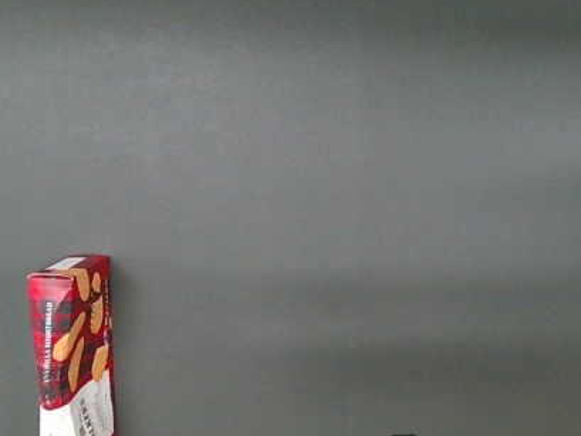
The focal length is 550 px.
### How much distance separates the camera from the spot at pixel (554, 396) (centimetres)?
56.8 cm.

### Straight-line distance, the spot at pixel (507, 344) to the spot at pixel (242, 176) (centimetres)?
31.8 cm.

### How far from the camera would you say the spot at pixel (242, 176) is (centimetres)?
53.3 cm.

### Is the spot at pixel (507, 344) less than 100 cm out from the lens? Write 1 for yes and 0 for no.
1

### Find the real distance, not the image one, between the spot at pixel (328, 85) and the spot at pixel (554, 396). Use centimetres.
39.2 cm.

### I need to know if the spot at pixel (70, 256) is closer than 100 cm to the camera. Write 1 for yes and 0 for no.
1

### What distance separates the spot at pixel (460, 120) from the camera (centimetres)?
54.2 cm.

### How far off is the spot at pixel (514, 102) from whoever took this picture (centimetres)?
54.5 cm.

